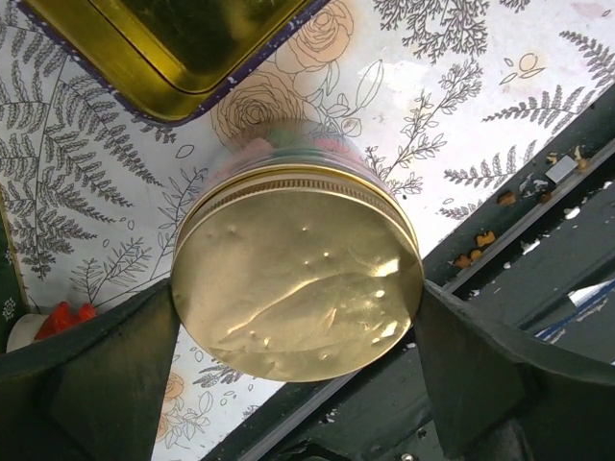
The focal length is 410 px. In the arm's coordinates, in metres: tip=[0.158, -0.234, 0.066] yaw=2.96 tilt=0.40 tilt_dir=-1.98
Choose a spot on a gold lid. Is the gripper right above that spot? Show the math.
Gold lid: pixel (297, 269)
Spot straight below the gripper: (297, 286)
Gap right in the picture ≈ -0.001 m
Gap up in the picture ≈ 0.018 m
Picture right, in the arm's axes = (cos(yaw), sin(yaw)) = (cos(2.96), sin(2.96)) = (-0.984, 0.181)
Picture up, in the arm's axes = (-sin(yaw), cos(yaw)) = (-0.181, -0.984)
Move = gap right × picture right + gap up × picture up = -0.001 × (-0.984, 0.181) + 0.018 × (-0.181, -0.984) = (-0.002, -0.018) m
New position = tip + move = (0.158, -0.234) + (-0.002, -0.018) = (0.156, -0.252) m
Length of the move = √((-0.002)² + (-0.018)²) = 0.018 m
Lined up (within 0.02 m)? 0.018 < 0.02, so yes
